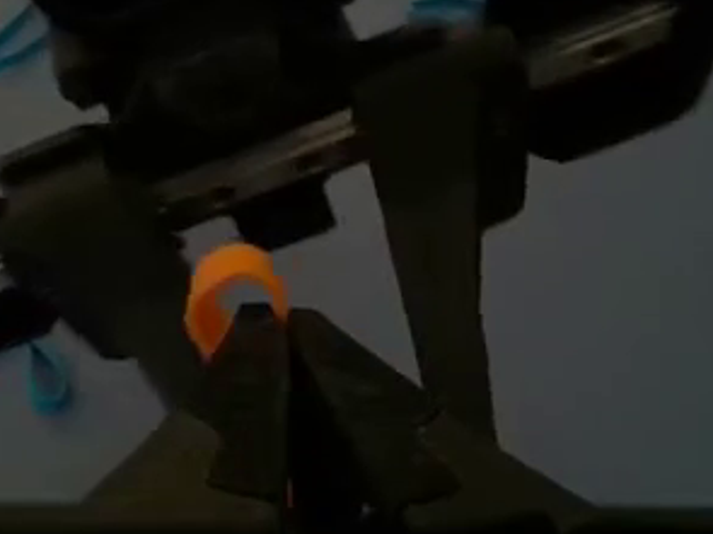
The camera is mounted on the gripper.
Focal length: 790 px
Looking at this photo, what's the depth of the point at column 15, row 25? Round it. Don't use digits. Forty-one centimetres.
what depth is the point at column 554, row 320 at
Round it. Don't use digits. Twenty-nine centimetres.
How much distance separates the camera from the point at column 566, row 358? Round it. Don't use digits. Twenty-eight centimetres.
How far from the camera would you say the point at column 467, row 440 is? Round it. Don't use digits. Seven centimetres.
